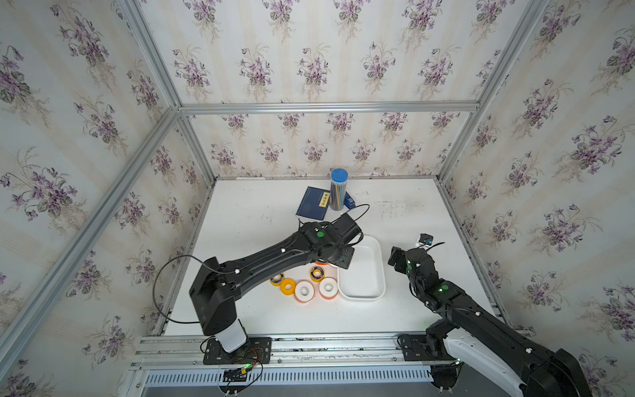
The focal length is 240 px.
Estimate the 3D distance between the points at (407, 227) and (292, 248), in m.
0.728
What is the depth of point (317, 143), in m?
1.130
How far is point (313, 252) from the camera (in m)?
0.522
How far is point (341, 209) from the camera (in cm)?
110.3
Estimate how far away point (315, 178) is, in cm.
125.9
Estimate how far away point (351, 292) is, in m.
0.855
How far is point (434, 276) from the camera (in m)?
0.643
